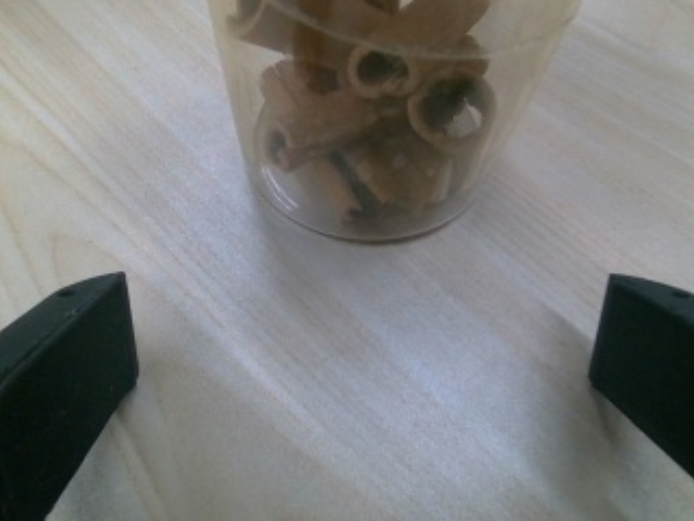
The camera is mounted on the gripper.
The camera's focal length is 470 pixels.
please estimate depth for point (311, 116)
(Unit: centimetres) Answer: 8.4 cm.
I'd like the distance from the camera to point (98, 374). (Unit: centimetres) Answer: 6.9 cm.
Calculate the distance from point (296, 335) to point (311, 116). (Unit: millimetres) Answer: 44 mm.
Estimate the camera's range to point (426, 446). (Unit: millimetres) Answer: 90 mm.
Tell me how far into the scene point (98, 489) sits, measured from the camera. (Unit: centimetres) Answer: 8.3 cm.
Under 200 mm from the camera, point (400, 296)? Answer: Yes.
